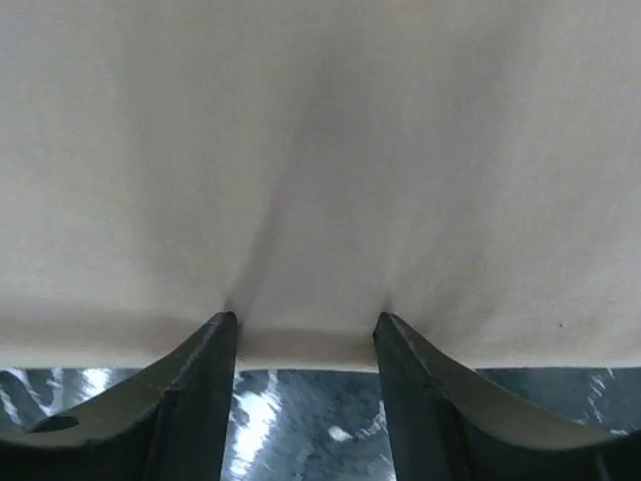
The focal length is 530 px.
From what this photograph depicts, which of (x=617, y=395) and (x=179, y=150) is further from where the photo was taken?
(x=617, y=395)

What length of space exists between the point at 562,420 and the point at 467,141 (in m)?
0.070

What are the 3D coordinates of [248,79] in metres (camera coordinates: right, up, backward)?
(-0.016, 0.037, -0.120)

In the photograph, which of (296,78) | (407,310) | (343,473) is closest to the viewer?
(296,78)

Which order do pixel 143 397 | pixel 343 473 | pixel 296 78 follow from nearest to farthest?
pixel 143 397, pixel 296 78, pixel 343 473

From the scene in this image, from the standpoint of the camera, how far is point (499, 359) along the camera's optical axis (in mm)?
150

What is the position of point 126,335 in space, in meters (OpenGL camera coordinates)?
(-0.057, -0.028, -0.152)

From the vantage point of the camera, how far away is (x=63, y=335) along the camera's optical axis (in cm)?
15.3

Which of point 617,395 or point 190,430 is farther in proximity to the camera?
point 617,395

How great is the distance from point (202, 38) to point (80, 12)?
27mm

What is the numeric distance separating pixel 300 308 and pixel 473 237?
5.0 centimetres

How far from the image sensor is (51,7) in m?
0.114

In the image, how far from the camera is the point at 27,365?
0.160 metres

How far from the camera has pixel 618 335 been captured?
0.145 meters

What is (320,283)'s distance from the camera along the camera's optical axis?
0.143m

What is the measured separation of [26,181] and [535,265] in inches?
5.25

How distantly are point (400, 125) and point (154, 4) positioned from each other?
61mm

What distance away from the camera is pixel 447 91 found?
0.394ft

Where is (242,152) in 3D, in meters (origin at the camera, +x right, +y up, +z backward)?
(-0.019, 0.021, -0.128)

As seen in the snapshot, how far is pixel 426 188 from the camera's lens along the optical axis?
0.130 m

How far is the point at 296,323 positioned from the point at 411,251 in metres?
0.039

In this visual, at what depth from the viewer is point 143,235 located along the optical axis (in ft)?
0.454

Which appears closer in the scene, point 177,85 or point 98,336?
point 177,85
